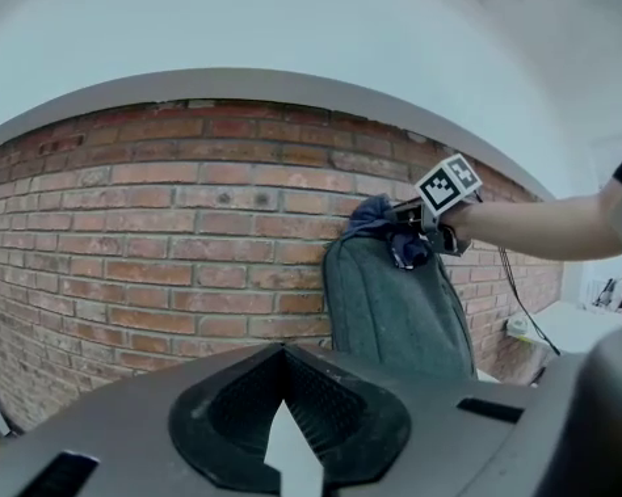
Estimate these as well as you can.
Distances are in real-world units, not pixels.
Calculate the distance from the spot at pixel (223, 178) to the spot at pixel (322, 405).
0.437m

Calculate the distance from the spot at pixel (246, 76) to the spot at pixel (145, 172).
0.308m

Calculate the distance from the spot at pixel (126, 248) to the spot at pixel (103, 324).
0.217m

distance camera the spot at pixel (145, 172)
0.340m

How far from the camera would you say the spot at pixel (322, 405) is?
0.076m

How far from the camera would you say the spot at pixel (223, 178) is?
0.393m

